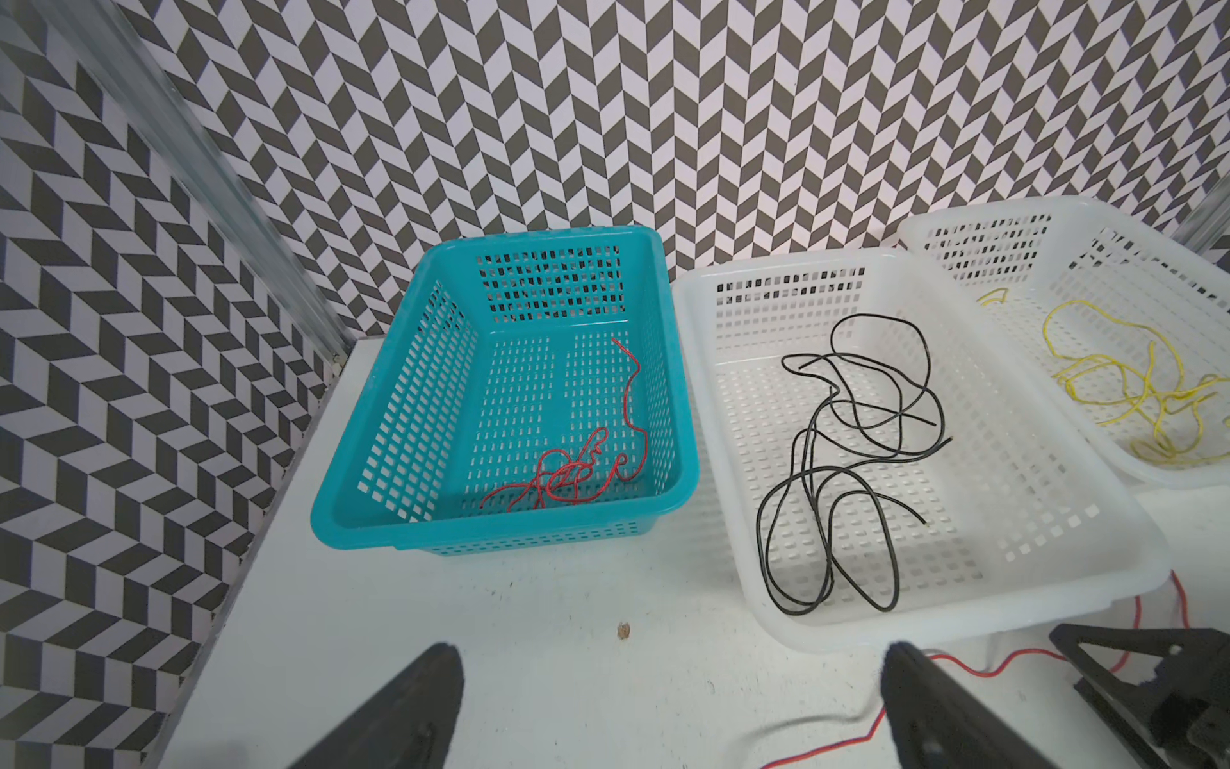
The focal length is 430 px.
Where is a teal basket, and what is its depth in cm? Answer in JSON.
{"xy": [501, 372], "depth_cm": 52.9}
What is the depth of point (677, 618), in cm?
35.5
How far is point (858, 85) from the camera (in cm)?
45.6
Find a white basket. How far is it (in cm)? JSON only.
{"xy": [1035, 543], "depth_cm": 33.7}
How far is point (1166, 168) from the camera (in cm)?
55.5
